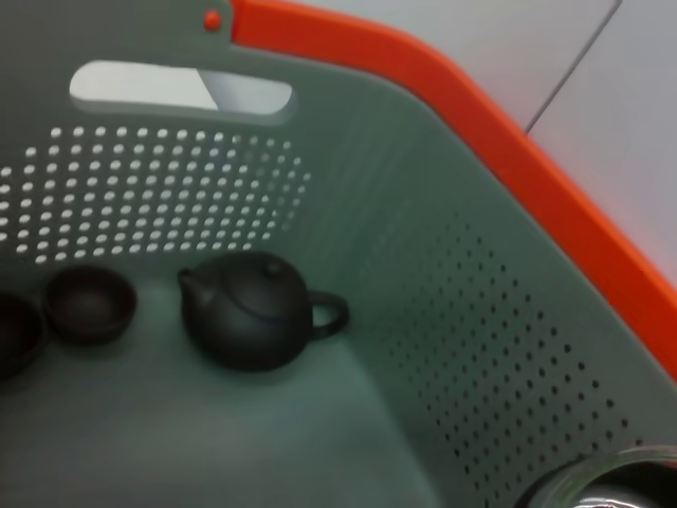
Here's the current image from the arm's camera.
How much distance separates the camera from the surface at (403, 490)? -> About 37.3 cm
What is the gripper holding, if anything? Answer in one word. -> Nothing
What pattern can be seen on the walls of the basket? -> The walls have rows of small round holes.
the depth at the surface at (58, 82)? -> About 27.5 cm
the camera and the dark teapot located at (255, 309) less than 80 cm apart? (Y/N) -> Y
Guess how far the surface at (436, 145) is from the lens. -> About 34.9 cm
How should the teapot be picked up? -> Grip it gently by its side handle and keep it upright so the lid doesn't fall off.
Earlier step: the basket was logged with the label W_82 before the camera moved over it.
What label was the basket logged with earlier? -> W_82
